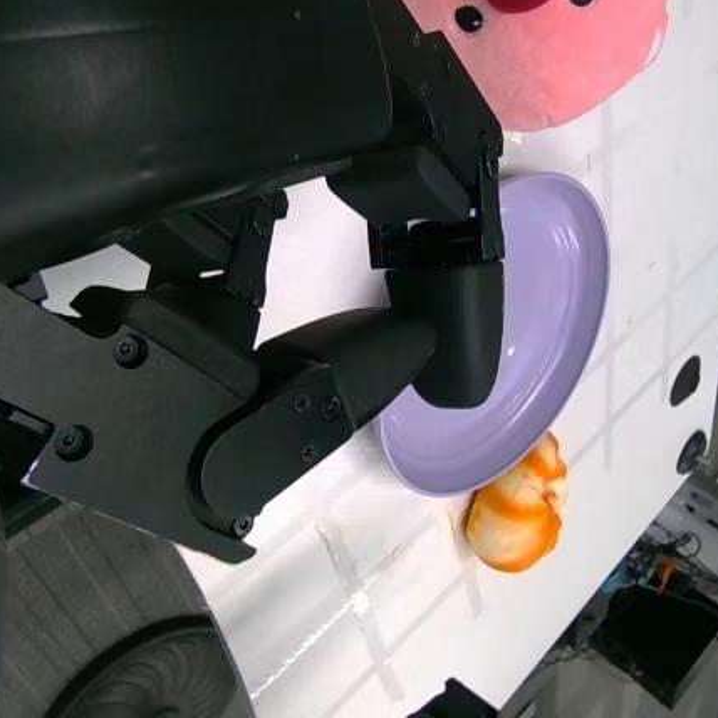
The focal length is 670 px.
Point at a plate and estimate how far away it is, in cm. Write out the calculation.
Pixel: (445, 453)
Edge pixels: (429, 493), (588, 192)
Size in pixels = √((588 - 429)² + (493 - 192)²) = 340 px
True size ≈ 20.7 cm
Distance from the camera = focal length × true size / size in pixels = 670 × 20.7 / 340 = 40.8 cm
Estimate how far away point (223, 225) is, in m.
0.118
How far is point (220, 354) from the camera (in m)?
0.100
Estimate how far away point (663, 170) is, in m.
0.502
